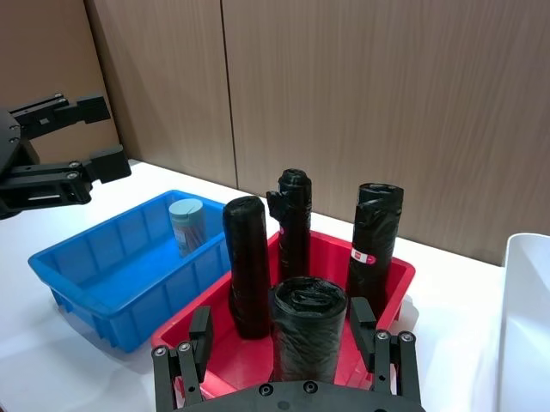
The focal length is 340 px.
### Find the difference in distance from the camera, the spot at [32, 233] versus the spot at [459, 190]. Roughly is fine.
124 mm

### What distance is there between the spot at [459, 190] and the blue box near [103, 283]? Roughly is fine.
520 mm

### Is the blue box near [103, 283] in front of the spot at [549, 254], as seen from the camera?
No

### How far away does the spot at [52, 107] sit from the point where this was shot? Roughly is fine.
230 mm

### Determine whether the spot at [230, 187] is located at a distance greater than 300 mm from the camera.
Yes

